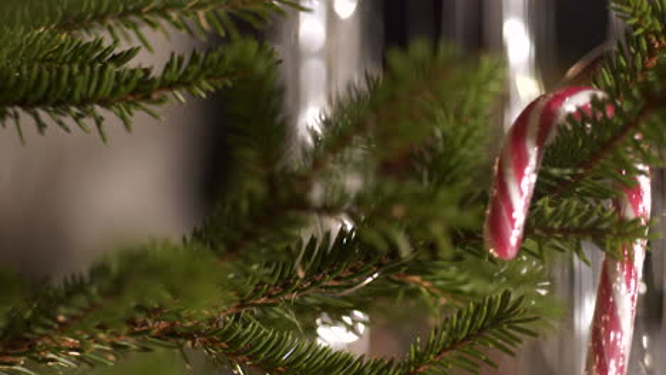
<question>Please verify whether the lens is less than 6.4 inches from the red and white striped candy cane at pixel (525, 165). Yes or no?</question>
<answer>No.</answer>
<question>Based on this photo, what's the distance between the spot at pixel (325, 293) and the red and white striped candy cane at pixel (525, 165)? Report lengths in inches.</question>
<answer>About 2.6 inches.</answer>
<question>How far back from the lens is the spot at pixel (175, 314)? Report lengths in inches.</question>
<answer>About 11.1 inches.</answer>
